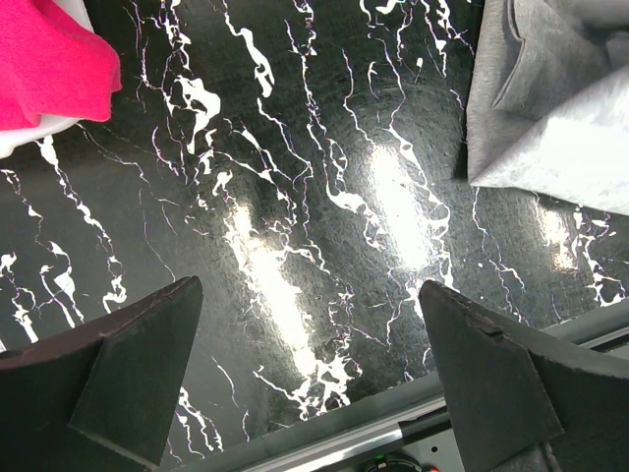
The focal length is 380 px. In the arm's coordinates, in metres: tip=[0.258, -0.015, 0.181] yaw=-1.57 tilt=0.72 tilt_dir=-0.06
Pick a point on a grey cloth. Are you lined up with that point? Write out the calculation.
Grey cloth: at (575, 118)
Going straight down, the gripper lands at: (302, 232)
Error right in the image ≈ 0.168 m
Error up in the image ≈ 0.083 m
Image right, in the arm's axes = (cos(yaw), sin(yaw)) = (cos(-1.57), sin(-1.57)) = (0.001, -1.000)
Image up, in the arm's axes = (-sin(yaw), cos(yaw)) = (1.000, 0.001)
Move = error right × image right + error up × image up = 0.168 × (0.001, -1.000) + 0.083 × (1.000, 0.001) = (0.083, -0.168) m
New position = tip + move = (0.258, -0.015) + (0.083, -0.168) = (0.341, -0.183) m
Length of the move = √(0.083² + (-0.168)²) = 0.187 m
Lined up (within 0.02 m)? 0.187 ≥ 0.02, so no
